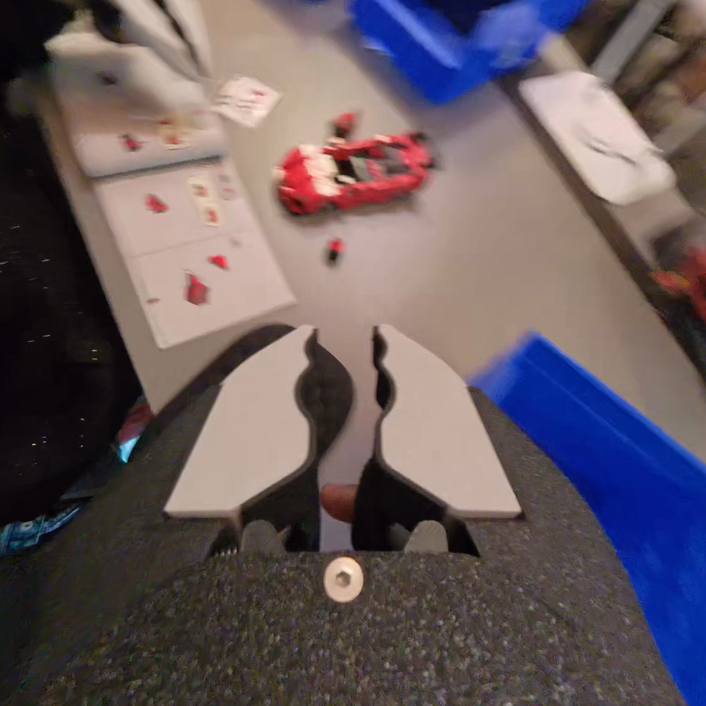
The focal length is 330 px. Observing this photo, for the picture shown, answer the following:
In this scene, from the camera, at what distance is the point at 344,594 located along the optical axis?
0.179 feet

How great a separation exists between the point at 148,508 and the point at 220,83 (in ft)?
1.564

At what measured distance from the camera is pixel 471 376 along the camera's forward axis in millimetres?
344

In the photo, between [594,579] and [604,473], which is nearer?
[594,579]

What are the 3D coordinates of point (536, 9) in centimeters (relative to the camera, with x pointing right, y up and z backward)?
(21.8, 40.6, -39.2)

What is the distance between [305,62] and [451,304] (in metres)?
0.359

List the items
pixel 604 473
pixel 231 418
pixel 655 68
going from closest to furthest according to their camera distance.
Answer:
pixel 231 418, pixel 604 473, pixel 655 68

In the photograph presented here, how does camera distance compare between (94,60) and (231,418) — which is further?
(94,60)

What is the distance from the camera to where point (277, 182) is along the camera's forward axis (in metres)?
0.350

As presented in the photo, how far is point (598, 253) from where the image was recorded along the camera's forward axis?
43.4 cm

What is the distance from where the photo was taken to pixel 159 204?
32.0 cm

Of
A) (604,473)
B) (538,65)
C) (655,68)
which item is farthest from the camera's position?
(655,68)

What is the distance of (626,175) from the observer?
48.5 cm

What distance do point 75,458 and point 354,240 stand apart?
1.107 feet

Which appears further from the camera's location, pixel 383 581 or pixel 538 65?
pixel 538 65

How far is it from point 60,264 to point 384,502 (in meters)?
0.353

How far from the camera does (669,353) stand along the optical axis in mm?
411

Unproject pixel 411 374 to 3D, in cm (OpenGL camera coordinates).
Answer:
(1.8, -0.6, -10.0)

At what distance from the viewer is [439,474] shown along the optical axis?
7.1 cm

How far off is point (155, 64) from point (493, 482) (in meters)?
0.517

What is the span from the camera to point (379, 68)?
44.3 cm

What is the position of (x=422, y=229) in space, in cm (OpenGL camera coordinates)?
(8.1, 14.3, -38.3)

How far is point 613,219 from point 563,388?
1.131ft
